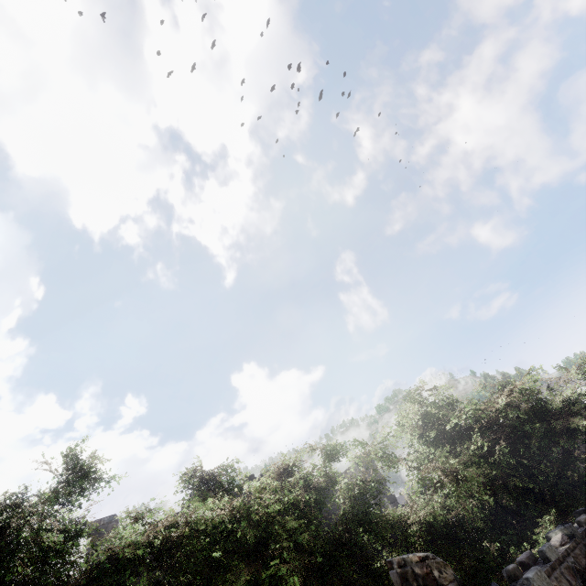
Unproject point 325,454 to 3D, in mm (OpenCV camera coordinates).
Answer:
(1360, 6761, 12258)

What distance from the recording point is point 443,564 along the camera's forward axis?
559 cm

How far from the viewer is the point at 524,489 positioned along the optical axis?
1427 cm

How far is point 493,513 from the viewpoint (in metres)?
13.0

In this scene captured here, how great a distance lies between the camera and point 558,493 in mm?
12047

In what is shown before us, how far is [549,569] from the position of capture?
23.4ft

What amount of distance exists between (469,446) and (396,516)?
14.7 ft

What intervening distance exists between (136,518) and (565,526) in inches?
507

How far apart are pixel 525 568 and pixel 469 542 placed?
726cm

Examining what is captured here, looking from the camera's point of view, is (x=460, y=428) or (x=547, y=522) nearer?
(x=547, y=522)

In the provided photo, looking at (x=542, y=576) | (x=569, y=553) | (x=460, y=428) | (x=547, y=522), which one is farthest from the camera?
(x=460, y=428)

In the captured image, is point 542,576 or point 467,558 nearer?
point 542,576

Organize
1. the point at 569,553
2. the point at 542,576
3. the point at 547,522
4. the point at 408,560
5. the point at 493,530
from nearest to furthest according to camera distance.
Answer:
the point at 408,560, the point at 542,576, the point at 569,553, the point at 547,522, the point at 493,530

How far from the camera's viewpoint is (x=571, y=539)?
8375 millimetres

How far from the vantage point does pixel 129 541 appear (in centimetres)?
688

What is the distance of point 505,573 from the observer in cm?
729

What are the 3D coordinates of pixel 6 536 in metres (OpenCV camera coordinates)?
(-6.13, 5.21, 6.28)

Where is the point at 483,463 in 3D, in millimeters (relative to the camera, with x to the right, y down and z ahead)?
(7381, 6602, 11328)

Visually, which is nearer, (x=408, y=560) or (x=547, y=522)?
(x=408, y=560)

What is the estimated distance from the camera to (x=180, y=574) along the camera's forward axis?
22.1 ft

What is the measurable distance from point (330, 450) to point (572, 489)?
1054cm

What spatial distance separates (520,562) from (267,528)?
6.70 m

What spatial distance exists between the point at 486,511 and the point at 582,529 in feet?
14.7
